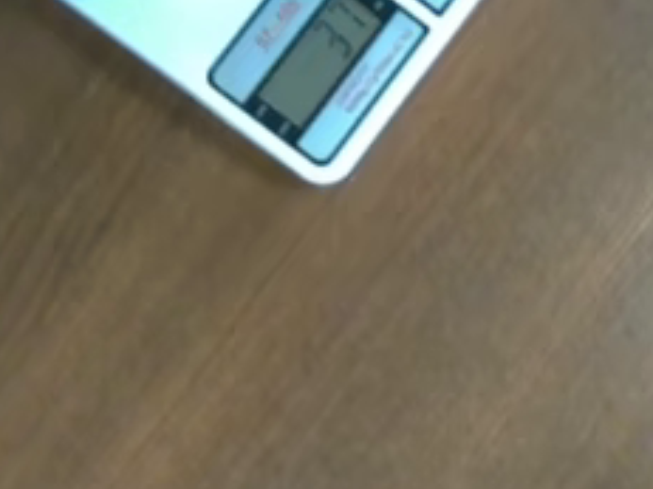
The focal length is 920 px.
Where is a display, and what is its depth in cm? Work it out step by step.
Pixel: (312, 69)
Edge pixels: (279, 111), (362, 3)
Size in pixels = sqrt((362 - 279)**2 + (111 - 3)**2) = 136 px
Actual size ~ 5.1 cm
Distance = focal length * actual size / size in pixels = 920 * 5.1 / 136 = 34.5 cm
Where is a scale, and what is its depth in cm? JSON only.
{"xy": [298, 15], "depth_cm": 34.3}
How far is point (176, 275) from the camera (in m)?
0.354
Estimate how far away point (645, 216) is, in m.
0.364
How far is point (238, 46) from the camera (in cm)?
34.1
